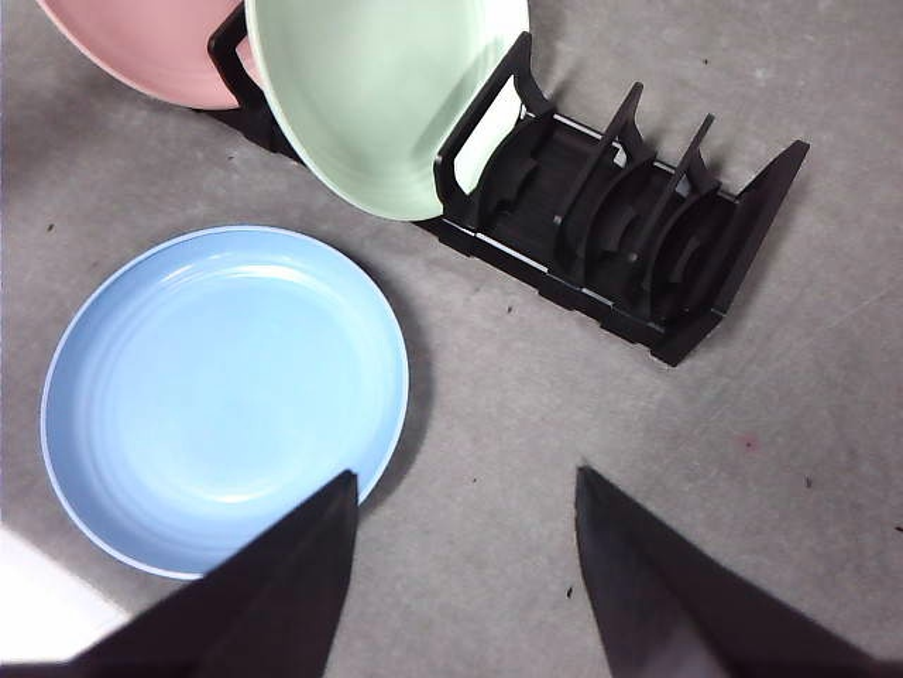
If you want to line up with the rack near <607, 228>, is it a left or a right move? right
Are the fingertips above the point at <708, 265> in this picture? no
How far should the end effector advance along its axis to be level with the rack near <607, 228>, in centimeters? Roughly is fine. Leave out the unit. 29
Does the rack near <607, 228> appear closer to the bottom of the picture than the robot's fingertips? no
